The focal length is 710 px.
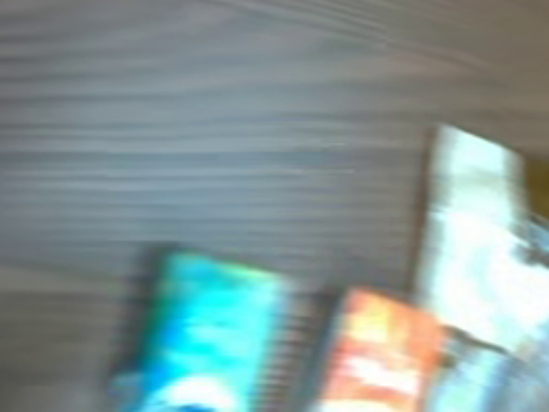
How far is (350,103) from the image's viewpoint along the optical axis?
0.344 m

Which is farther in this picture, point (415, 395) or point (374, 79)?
point (374, 79)

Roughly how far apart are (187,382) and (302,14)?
176 mm

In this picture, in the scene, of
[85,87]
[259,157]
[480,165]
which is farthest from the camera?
[480,165]

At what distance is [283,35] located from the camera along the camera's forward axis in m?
0.335

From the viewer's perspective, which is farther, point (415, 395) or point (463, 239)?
point (463, 239)

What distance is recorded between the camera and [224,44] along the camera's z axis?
0.326m

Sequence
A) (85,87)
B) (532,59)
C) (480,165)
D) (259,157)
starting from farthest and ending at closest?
(532,59), (480,165), (259,157), (85,87)

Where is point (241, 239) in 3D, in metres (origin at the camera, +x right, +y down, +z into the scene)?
(-0.013, 0.015, 0.326)

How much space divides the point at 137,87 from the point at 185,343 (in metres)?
0.111

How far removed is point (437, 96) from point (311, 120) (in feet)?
0.235

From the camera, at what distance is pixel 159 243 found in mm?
315

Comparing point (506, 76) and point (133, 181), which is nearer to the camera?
point (133, 181)

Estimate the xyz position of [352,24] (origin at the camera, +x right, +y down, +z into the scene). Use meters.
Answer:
(0.039, -0.089, 0.345)

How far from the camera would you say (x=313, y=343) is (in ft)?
1.095

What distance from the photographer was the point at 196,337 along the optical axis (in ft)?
0.939

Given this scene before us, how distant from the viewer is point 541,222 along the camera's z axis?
0.347 metres

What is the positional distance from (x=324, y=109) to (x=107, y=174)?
0.103 metres

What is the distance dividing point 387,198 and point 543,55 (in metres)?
0.129

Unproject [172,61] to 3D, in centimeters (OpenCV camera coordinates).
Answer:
(-4.3, -6.3, 31.9)

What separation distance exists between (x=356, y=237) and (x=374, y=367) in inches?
2.57

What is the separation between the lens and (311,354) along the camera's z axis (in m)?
0.333

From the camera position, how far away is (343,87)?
0.343 meters
